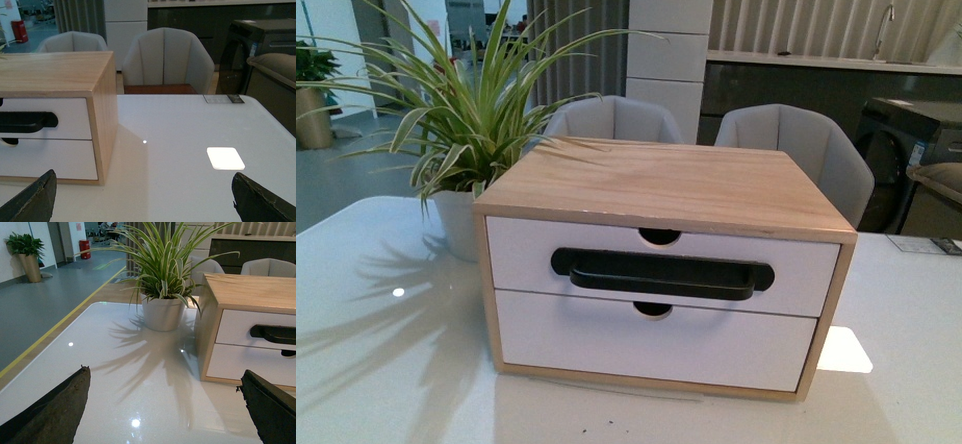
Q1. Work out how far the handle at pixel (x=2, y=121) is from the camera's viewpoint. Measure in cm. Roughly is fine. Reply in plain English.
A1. The camera sees the handle at pixel (x=2, y=121) at a depth of 35cm.

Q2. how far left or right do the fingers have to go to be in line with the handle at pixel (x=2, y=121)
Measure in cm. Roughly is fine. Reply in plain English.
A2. Relative to the jaws, the side-to-side position of the handle at pixel (x=2, y=121) is 21cm left.

